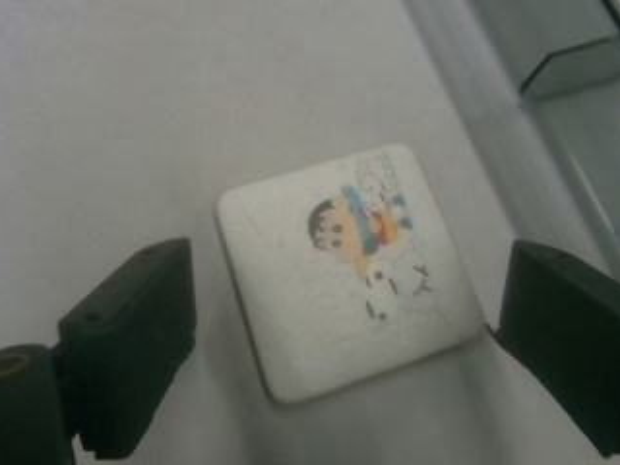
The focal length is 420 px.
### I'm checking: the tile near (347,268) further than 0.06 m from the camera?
Yes.

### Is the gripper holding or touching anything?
It doesn't clearly hold anything, though the right finger is close to or touching a corner of the white square.

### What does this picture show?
A white square with rounded corners and a printed cartoon child and white dogs lies on a pale surface between two dark gripper fingers.

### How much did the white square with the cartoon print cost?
I can't tell its price from the photo.

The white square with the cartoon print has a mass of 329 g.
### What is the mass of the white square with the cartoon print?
329 g

